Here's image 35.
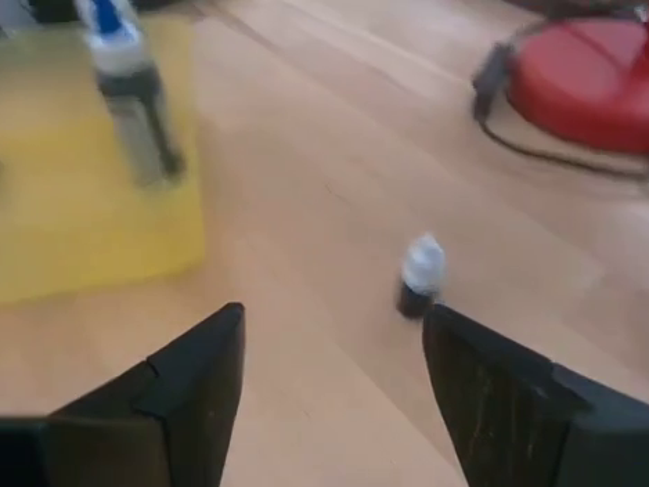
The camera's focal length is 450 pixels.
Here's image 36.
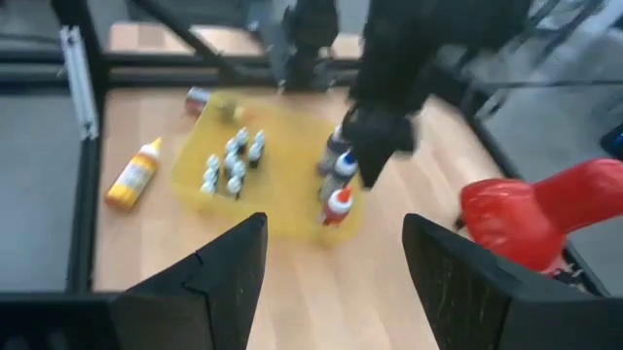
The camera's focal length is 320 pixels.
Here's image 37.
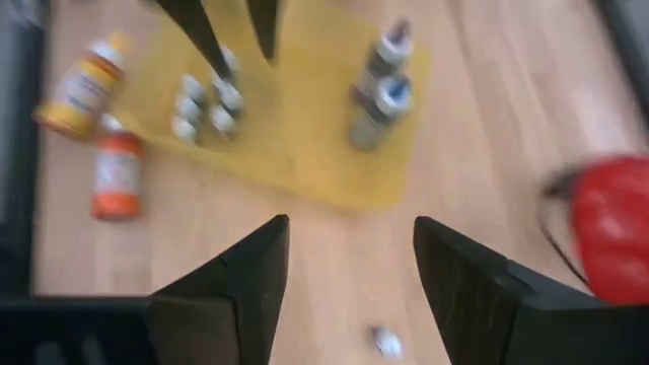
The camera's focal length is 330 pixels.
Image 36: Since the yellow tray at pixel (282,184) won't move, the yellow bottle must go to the right in the image to meet it.
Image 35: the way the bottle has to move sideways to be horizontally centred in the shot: right.
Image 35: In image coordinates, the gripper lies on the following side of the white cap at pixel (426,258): left.
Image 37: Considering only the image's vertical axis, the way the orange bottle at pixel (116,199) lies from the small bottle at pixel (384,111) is down.
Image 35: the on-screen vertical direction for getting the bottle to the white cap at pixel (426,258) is down
